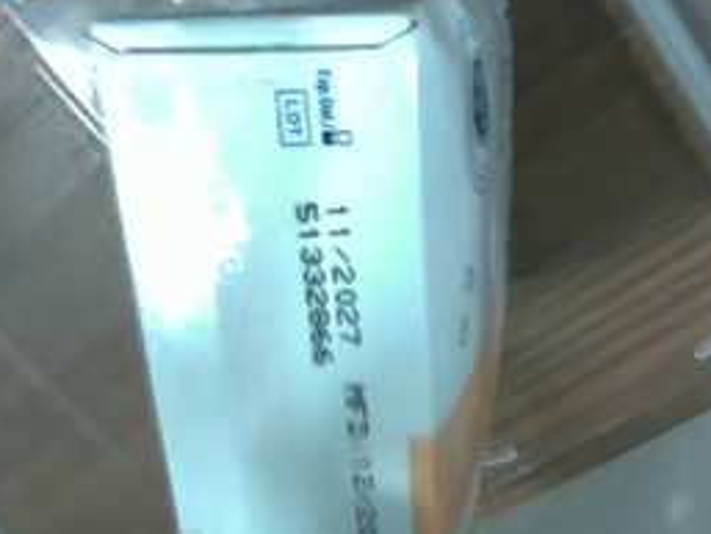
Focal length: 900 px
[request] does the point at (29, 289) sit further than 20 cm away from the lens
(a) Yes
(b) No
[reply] (a) Yes
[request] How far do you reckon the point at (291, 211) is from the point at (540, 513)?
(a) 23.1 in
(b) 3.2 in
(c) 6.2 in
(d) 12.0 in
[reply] (c) 6.2 in
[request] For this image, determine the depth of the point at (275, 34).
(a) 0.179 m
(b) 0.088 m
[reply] (b) 0.088 m
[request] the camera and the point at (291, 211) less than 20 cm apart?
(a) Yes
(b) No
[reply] (a) Yes
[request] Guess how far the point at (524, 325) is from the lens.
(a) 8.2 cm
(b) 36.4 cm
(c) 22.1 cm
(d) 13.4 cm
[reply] (c) 22.1 cm
